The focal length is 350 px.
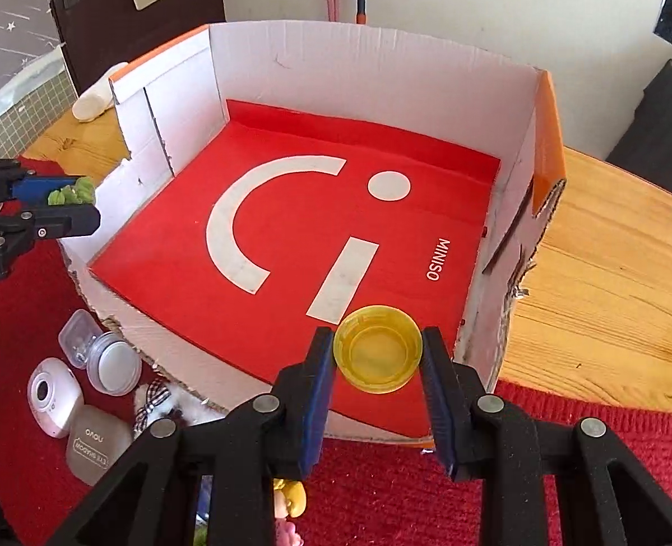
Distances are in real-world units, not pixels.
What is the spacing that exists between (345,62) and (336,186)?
0.302 feet

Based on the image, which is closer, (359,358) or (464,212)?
(359,358)

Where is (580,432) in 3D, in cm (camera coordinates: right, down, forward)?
(5.5, 3.8, 5.8)

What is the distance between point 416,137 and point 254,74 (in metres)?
0.146

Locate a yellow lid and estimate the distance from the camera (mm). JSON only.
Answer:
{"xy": [378, 355], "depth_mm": 117}

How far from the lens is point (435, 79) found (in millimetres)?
195

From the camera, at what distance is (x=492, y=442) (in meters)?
0.065

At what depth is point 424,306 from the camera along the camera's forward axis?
0.182m

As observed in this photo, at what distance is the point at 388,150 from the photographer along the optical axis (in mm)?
251

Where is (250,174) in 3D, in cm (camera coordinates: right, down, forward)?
(-6.8, -7.6, 25.6)

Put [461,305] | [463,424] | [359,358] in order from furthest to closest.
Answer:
1. [461,305]
2. [359,358]
3. [463,424]

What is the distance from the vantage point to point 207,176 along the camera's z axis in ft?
0.859

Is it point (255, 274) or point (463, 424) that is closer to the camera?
point (463, 424)

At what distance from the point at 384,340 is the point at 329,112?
0.202m

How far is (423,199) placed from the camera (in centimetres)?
22.3

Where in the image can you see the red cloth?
(661, 471)

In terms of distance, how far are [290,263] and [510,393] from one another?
0.144 m

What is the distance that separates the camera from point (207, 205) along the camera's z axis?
24.3 centimetres

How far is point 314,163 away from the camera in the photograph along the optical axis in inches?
9.97
